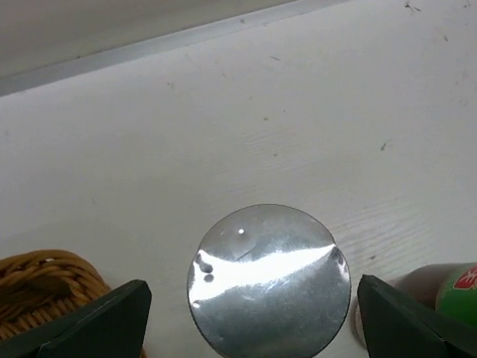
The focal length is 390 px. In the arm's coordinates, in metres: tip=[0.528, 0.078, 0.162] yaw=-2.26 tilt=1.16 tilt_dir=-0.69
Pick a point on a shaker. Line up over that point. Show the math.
Shaker: pixel (269, 284)
Where the gripper would land: (253, 286)
Error right in the picture ≈ 0.006 m
Error up in the picture ≈ -0.001 m
Picture right, in the arm's axes = (cos(yaw), sin(yaw)) = (cos(-2.26), sin(-2.26)) = (-0.636, -0.772)
Picture up, in the arm's axes = (-sin(yaw), cos(yaw)) = (0.772, -0.636)
Move = error right × picture right + error up × picture up = 0.006 × (-0.636, -0.772) + (-0.001) × (0.772, -0.636) = (-0.005, -0.004) m
New position = tip + move = (0.528, 0.078) + (-0.005, -0.004) = (0.523, 0.074) m
Length of the move = √((-0.005)² + (-0.004)²) = 0.006 m
Already lined up (within 0.02 m)? 0.006 < 0.02, so yes
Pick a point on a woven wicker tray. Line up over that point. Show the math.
Woven wicker tray: pixel (26, 282)
Where the gripper would land: (253, 286)
Error right in the picture ≈ -0.136 m
Error up in the picture ≈ 0.015 m
Picture right, in the arm's axes = (cos(yaw), sin(yaw)) = (cos(-2.26), sin(-2.26)) = (-0.636, -0.772)
Picture up, in the arm's axes = (-sin(yaw), cos(yaw)) = (0.772, -0.636)
Move = error right × picture right + error up × picture up = -0.136 × (-0.636, -0.772) + 0.015 × (0.772, -0.636) = (0.098, 0.095) m
New position = tip + move = (0.528, 0.078) + (0.098, 0.095) = (0.626, 0.173) m
Length of the move = √(0.098² + 0.095²) = 0.136 m
Already lined up (within 0.02 m)? 0.136 ≥ 0.02, so no
